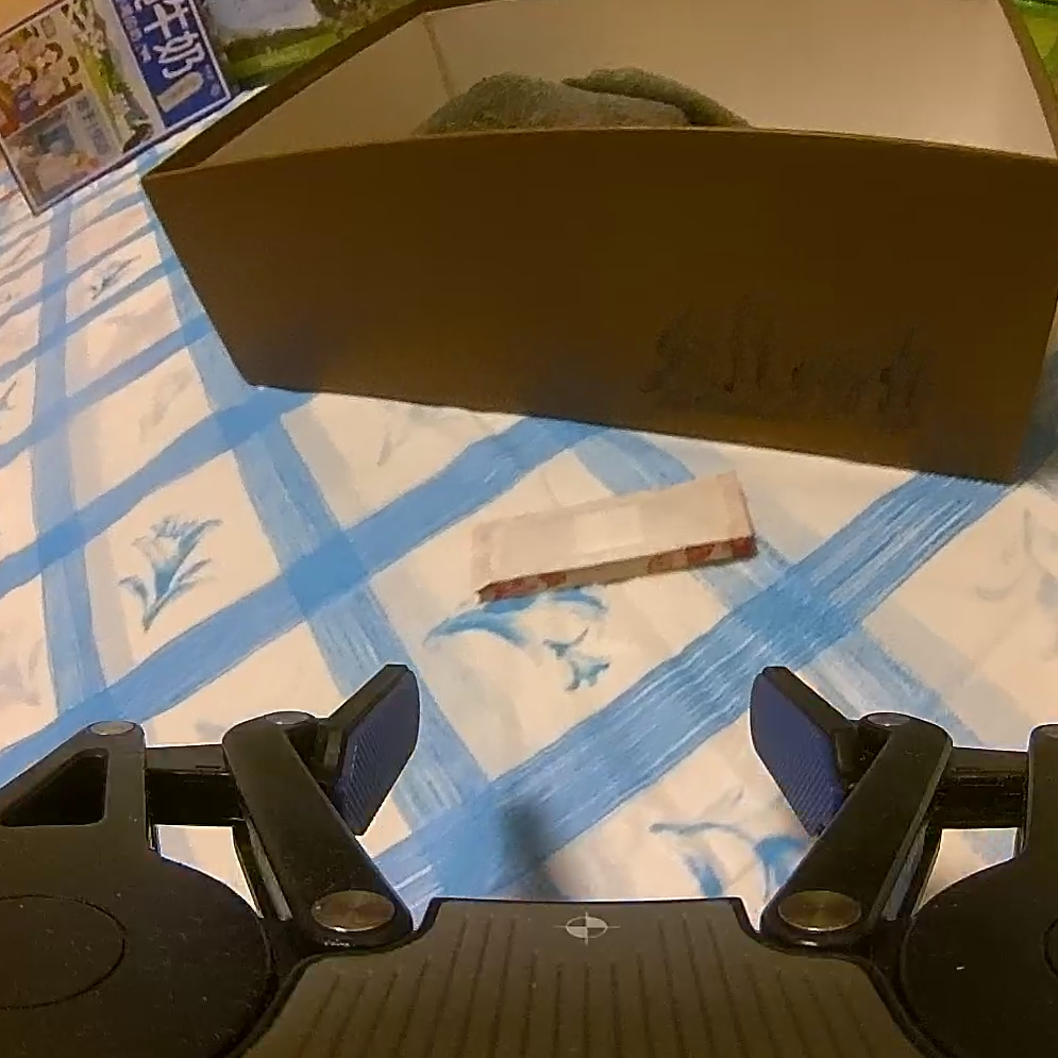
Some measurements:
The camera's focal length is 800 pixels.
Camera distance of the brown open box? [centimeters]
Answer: 23.2 centimeters.
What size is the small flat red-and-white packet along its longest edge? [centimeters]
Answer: 9.1 centimeters.
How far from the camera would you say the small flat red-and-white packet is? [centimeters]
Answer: 25.0 centimeters.
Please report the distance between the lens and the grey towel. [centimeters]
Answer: 30.0 centimeters.
